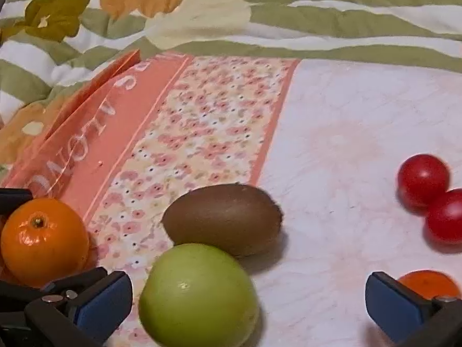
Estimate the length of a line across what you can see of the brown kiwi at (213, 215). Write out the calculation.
Real span ≈ 6.0 cm
Endpoints: (170, 205), (281, 231)
Span in pixels = √((281 − 170)² + (231 − 205)²) = 114 px
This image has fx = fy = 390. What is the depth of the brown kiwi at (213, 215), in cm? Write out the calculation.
Distance from the camera = focal length × real span ÷ span in pixels = 390 × 6.0 ÷ 114 = 20.5 cm
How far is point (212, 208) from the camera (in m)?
0.193
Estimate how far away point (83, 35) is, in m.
0.854
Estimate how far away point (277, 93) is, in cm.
30.7
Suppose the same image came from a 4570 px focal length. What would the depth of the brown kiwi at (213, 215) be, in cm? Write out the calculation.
Distance from the camera = focal length × real span ÷ span in pixels = 4570 × 6.0 ÷ 114 = 240.5 cm
